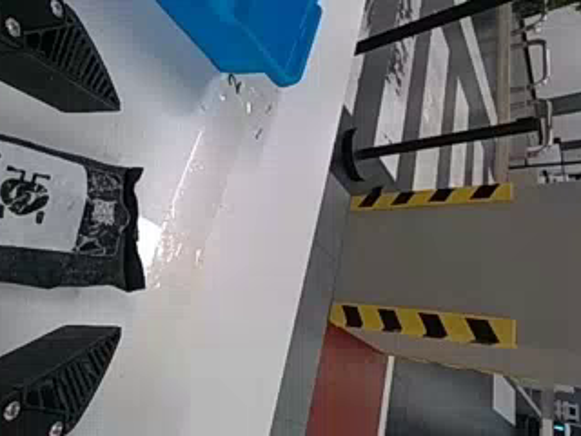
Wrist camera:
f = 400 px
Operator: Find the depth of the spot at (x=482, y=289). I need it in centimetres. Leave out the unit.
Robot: 167.4
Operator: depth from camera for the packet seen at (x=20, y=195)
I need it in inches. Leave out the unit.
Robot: 7.9
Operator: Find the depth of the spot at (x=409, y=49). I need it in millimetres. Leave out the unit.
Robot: 3336
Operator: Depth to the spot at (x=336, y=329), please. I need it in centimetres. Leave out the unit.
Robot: 211.1
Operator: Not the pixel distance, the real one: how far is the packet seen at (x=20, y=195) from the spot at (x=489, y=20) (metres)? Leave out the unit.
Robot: 8.610
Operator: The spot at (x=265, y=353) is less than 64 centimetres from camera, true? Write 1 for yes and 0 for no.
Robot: 1
